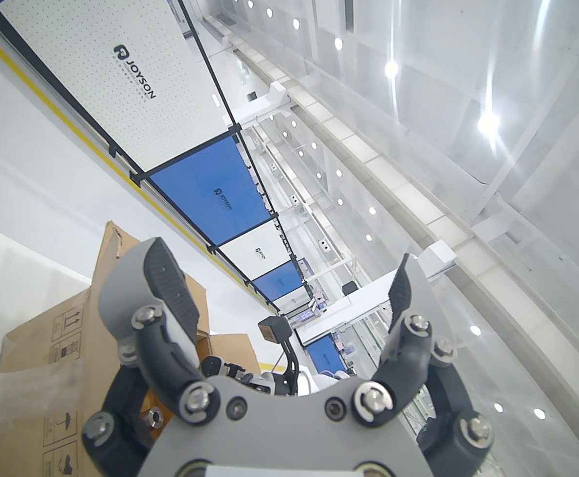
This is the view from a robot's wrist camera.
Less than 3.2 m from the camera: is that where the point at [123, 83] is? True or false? True
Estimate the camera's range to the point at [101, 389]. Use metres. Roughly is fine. 0.2
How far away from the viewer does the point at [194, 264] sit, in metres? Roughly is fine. 2.7
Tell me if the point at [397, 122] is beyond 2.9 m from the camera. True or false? True
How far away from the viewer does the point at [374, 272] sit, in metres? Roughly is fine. 7.5
